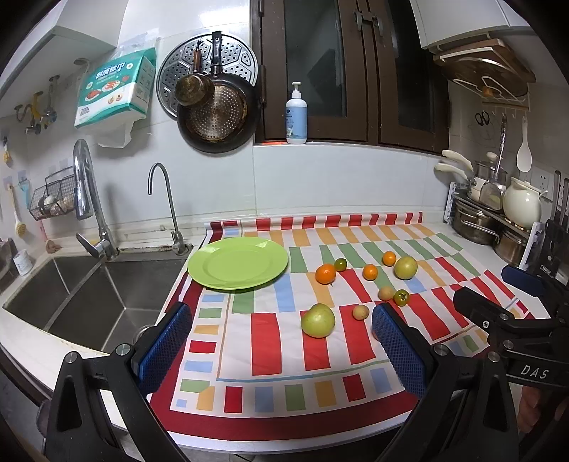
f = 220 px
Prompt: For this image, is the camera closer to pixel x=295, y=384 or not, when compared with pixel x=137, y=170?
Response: Yes.

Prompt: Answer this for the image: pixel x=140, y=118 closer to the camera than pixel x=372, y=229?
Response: Yes.

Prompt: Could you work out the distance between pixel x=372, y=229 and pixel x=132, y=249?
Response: Approximately 77 centimetres.

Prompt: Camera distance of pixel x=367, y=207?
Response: Approximately 67 centimetres.

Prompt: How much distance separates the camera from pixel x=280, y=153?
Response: Approximately 58 centimetres.

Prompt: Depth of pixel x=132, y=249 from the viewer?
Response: Approximately 59 centimetres.

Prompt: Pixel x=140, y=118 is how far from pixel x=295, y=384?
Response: Approximately 68 centimetres.

